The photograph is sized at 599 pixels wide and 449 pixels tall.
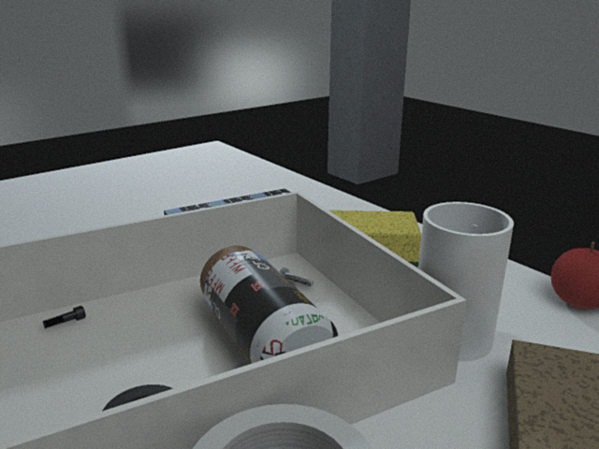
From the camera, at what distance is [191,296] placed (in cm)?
55.5

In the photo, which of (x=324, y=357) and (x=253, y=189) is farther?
(x=253, y=189)

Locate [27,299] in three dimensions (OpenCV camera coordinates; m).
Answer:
(-0.249, 0.069, 0.518)

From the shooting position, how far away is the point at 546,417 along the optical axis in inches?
14.24

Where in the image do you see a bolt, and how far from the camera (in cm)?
(65,317), 50.6 cm

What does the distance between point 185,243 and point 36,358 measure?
0.175 metres

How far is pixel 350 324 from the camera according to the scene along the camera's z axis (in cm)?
51.2

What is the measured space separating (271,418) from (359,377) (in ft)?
0.251

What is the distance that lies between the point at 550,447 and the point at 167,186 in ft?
2.148

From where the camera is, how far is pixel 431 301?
17.37 inches

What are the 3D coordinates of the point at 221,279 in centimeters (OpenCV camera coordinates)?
(-6.5, 4.6, 47.3)

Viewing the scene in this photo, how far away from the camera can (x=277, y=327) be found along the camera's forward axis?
0.398 metres

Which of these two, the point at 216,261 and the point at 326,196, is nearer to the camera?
the point at 216,261

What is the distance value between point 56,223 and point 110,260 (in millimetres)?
231

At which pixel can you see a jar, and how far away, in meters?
(260, 305), 0.424 meters

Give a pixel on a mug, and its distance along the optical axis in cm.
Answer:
(469, 265), 43.2 cm

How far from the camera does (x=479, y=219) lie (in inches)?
18.95

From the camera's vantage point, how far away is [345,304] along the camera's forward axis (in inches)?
21.37

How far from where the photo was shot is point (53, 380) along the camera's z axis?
0.439m

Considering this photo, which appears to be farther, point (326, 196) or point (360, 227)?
point (326, 196)
